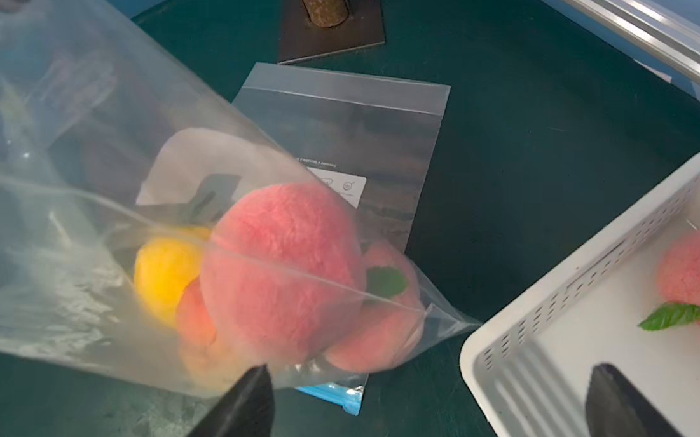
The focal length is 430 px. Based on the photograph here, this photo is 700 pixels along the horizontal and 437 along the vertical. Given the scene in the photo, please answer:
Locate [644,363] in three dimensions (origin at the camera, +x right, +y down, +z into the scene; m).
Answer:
(0.231, 0.105, 0.317)

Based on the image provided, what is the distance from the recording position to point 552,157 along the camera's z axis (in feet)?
1.360

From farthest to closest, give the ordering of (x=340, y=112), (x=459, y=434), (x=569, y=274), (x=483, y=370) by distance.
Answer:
(x=340, y=112) > (x=459, y=434) > (x=483, y=370) > (x=569, y=274)

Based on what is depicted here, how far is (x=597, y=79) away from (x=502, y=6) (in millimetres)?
170

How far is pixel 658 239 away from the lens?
1.115 feet

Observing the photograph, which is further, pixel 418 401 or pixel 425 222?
pixel 425 222

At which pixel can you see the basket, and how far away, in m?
[504, 344], 0.303 m

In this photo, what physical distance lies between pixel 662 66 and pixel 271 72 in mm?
483

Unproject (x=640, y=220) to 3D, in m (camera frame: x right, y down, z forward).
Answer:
(0.212, 0.002, 0.284)

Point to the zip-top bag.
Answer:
(8, 225)

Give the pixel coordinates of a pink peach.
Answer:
(283, 271)

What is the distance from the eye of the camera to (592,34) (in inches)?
18.51

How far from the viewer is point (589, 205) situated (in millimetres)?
382

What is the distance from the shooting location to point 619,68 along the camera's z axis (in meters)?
0.440

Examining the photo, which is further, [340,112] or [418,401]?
[340,112]

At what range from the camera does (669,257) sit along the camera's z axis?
1.003ft

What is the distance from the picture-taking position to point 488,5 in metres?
0.540

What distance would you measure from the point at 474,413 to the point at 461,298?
0.085 meters

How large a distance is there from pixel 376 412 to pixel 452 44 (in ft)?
1.326

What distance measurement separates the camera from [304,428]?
0.376 m
